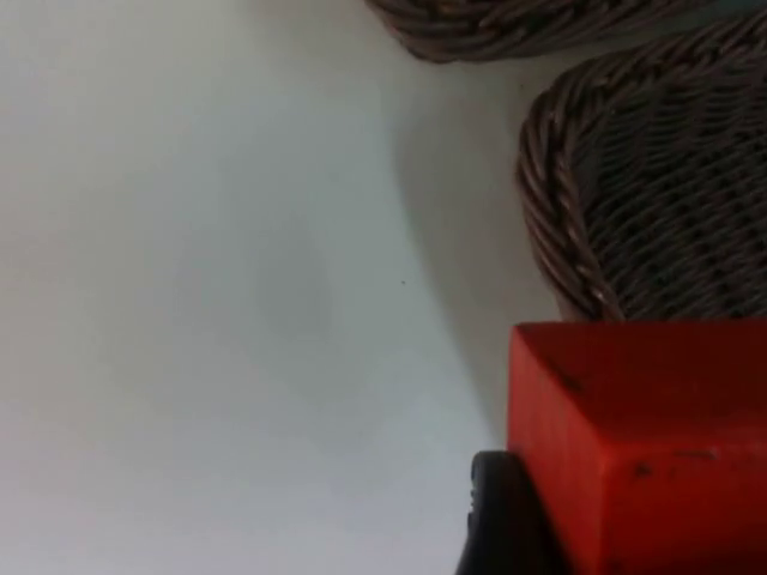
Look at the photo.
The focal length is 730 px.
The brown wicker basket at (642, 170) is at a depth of 274 millimeters.
